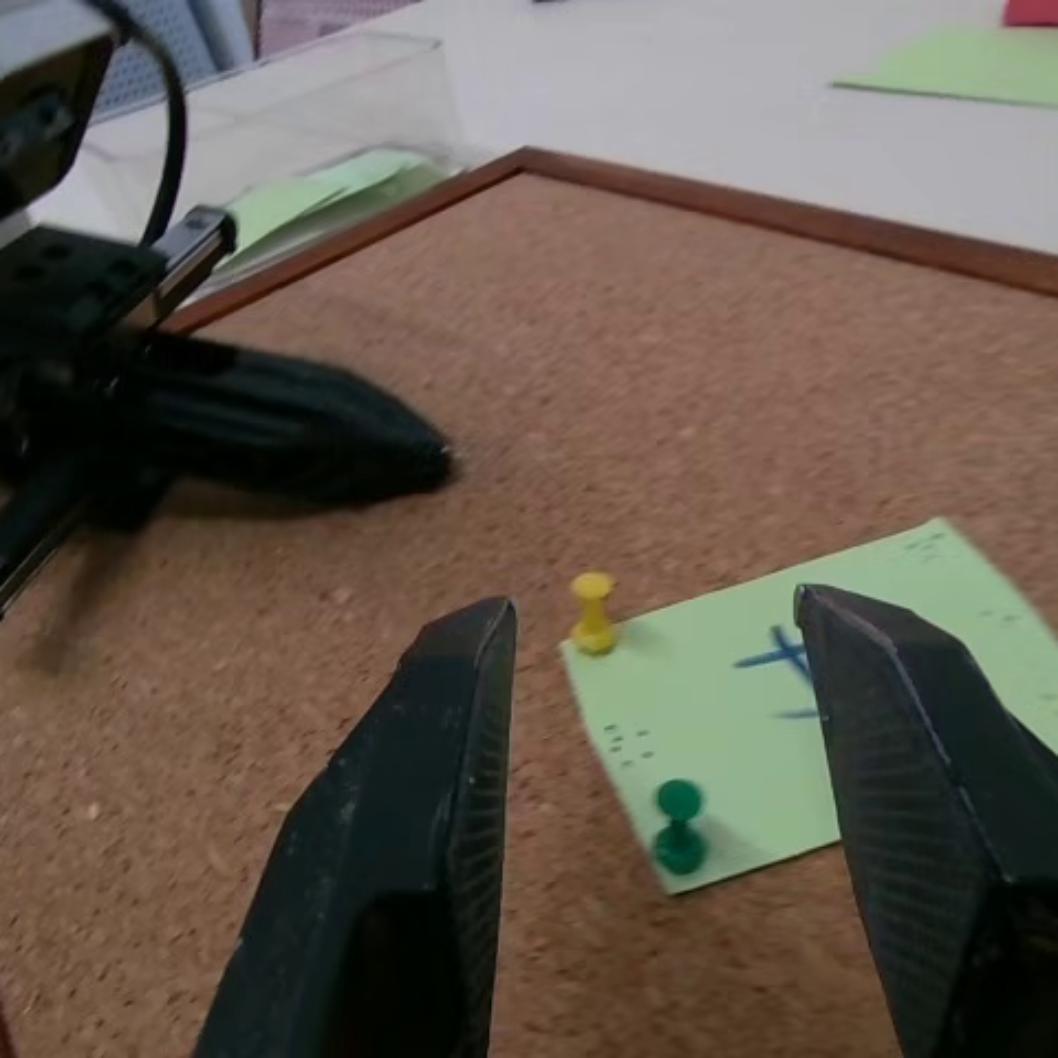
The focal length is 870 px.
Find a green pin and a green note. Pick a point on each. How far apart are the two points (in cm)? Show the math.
Green pin: at (682, 847), depth ≈ 12.3 cm
Green note: at (697, 699), depth ≈ 14.4 cm
Gap in the image plane ≈ 1.8 cm
Depth gap = 14.4 - 12.3 = 2.1 cm
Distance = √(gap in the image plane² + depth gap²) = √(1.8² + 2.1²) = 2.8 cm
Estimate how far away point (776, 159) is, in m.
0.351
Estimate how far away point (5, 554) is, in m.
0.166
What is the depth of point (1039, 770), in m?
0.065
